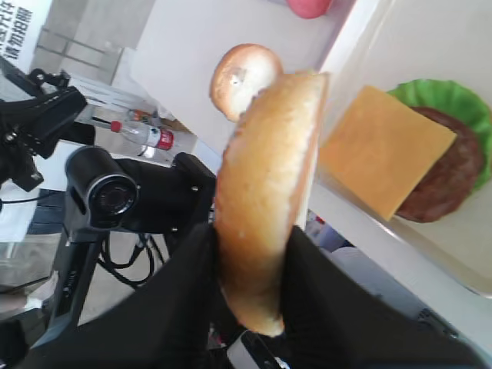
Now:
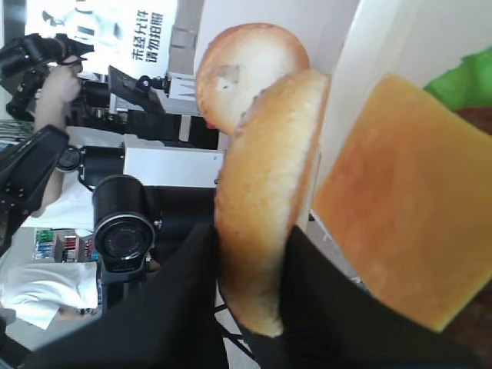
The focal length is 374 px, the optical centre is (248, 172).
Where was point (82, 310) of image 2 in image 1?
out of view
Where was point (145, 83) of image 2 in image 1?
[40, 77]
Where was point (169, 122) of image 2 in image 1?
hidden
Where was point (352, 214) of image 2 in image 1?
[342, 155]
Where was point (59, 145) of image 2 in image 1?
[80, 105]
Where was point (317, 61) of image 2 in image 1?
hidden
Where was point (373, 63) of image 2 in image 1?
[331, 83]
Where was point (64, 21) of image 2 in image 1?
out of view
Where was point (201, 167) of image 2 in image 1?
hidden
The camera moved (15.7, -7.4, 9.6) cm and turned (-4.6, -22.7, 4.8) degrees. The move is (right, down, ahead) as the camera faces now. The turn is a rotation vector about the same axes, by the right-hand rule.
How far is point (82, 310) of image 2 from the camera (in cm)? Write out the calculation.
Same point in image 1: out of view, so can't triangulate
Depth by eye ≈ 285.2 cm
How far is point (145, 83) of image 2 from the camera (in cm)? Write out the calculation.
Same point in image 1: (40, 77)
Lens distortion: small
Corrected for the turn = (40, 77) rotated by (4.6, 22.7, -4.8) degrees = (197, 68)
Disparity in x = 197 - 145 = 52 px
Pixels from centre = 197 - 248 = -51 px
Depth = (focal length × move right - pixels from centre × move ahead) / disparity = (374 × 15.7 - (-51) × 9.6) / 52 = (5871.8 - (-489.6)) / 52 = 6361.4 / 52 = 122.3 cm
